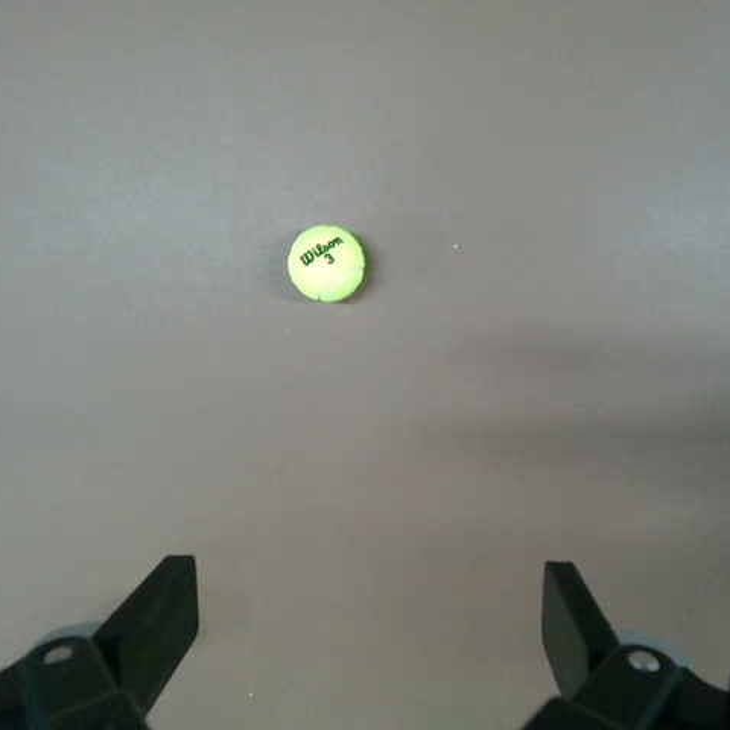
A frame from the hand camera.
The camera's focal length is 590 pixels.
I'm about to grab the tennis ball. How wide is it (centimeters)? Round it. 7 cm
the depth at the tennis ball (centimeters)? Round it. 51 cm
